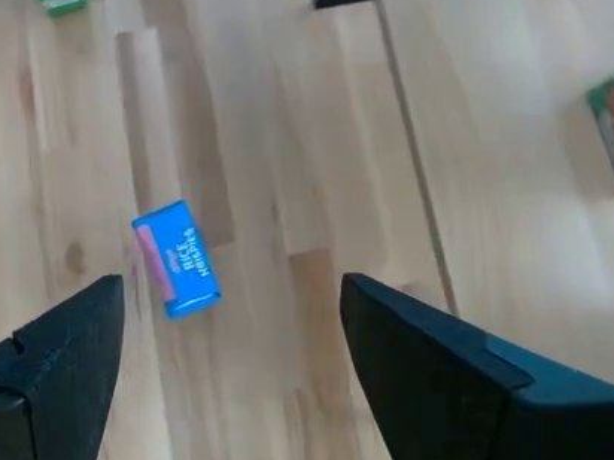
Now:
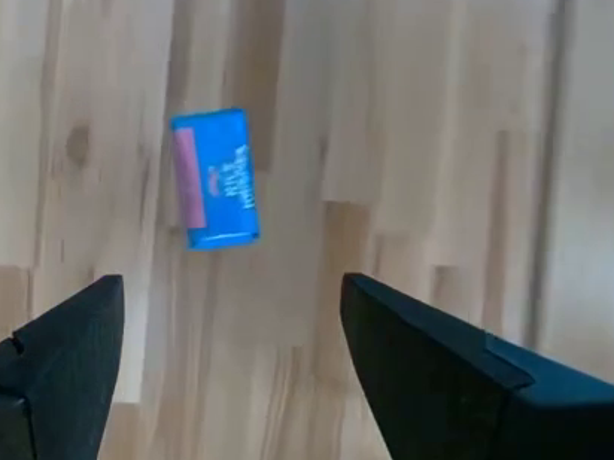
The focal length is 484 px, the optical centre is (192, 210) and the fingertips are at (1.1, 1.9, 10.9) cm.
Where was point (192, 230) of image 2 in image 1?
[167, 303]
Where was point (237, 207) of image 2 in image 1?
[197, 276]
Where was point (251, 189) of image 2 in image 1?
[204, 260]
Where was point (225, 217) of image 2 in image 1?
[189, 286]
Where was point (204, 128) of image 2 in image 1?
[158, 222]
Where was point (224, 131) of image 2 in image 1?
[173, 220]
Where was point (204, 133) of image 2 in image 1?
[158, 225]
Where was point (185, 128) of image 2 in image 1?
[143, 225]
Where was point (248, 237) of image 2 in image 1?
[212, 297]
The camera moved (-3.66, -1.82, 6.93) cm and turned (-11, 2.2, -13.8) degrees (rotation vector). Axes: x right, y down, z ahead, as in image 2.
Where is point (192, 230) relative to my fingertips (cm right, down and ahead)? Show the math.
In image 1: (167, 303)
Lens distortion: small
With the camera's turn undone = (167, 303) rotated by (11, -2.2, 13.8) degrees = (139, 199)
Parallax in x = 139 - 192 = -53 px
Pixels from centre = 139 - 192 = -53 px
Depth = (focal length * move right - pixels from centre * move ahead) / parallax = (484 * (-3.66) - (-53) * 6.93) / (-53) = (-1771.44 - (-367.29)) / (-53) = -1404.15 / (-53) = 26.5 cm
Right of the camera = (x - centre x) * depth / focal length = (192 - 192) * 26.5 / 484 = 0.0 cm
Down from the camera = (y - centre y) * depth / focal length = (230 - 210) * 26.5 / 484 = 1.1 cm
From the fingertips = (right, down, depth) - fingertips = (0.0, 1.1, 26.5) - (1.1, 1.9, 10.9) = (-1.1, -0.8, 15.6) cm
Between the fingers? no
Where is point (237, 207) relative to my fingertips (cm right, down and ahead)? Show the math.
In image 1: (197, 276)
Lens distortion: small
With the camera's turn undone = (197, 276) rotated by (11, -2.2, 13.8) degrees = (174, 181)
Parallax in x = 174 - 237 = -63 px
Pixels from centre = 174 - 192 = -18 px
Depth = (focal length * move right - pixels from centre * move ahead) / parallax = (484 * (-3.66) - (-18) * 6.93) / (-63) = (-1771.44 - (-124.74)) / (-63) = -1646.7 / (-63) = 26.1 cm
Right of the camera = (x - centre x) * depth / focal length = (237 - 192) * 26.1 / 484 = 2.4 cm
Down from the camera = (y - centre y) * depth / focal length = (207 - 210) * 26.1 / 484 = -0.2 cm
From the fingertips = (right, down, depth) - fingertips = (2.4, -0.2, 26.1) - (1.1, 1.9, 10.9) = (1.3, -2.1, 15.2) cm
Between the fingers? no
